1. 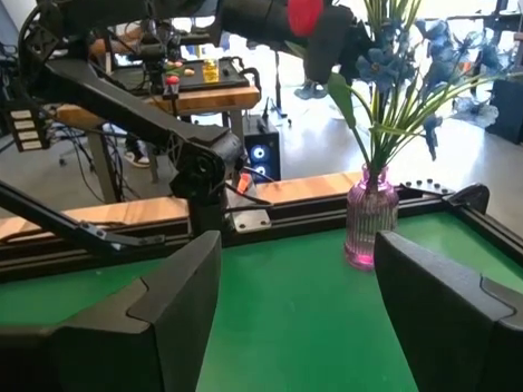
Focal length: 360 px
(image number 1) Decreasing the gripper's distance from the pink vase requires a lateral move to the right.
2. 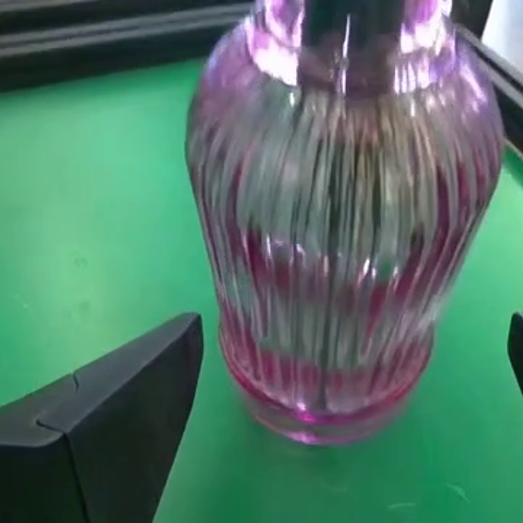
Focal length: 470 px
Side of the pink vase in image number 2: right.
